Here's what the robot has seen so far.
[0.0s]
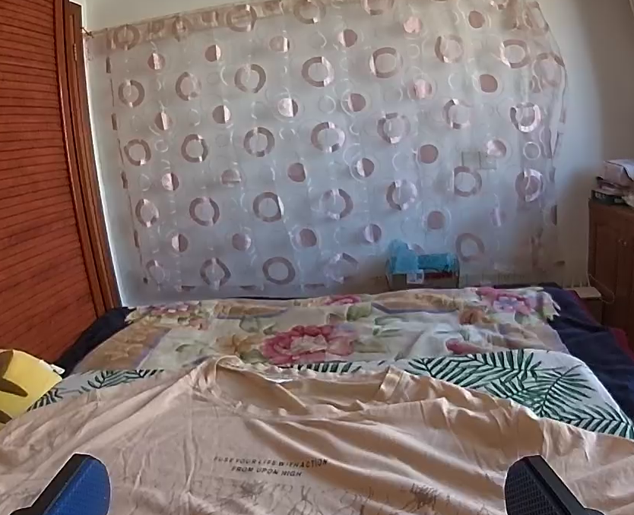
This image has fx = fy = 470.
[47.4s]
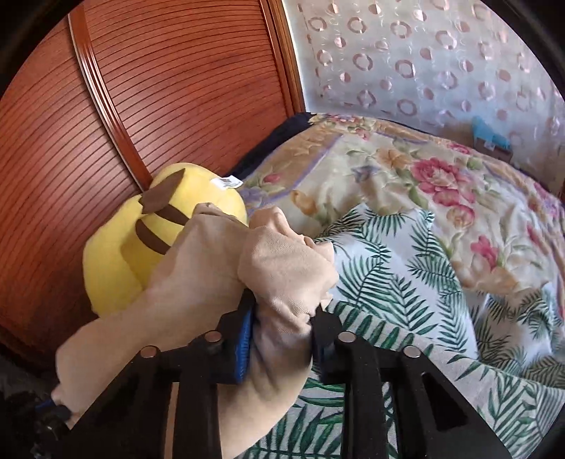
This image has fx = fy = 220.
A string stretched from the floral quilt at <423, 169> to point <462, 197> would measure 0.17 meters.
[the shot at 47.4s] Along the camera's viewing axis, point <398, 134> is 0.75 meters out.
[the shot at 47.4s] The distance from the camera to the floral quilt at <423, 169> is 0.59 meters.
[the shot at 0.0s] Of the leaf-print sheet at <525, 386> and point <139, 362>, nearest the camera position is the leaf-print sheet at <525, 386>.
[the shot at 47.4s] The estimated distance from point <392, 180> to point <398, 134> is 0.36 meters.
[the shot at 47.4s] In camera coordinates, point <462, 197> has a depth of 0.48 meters.
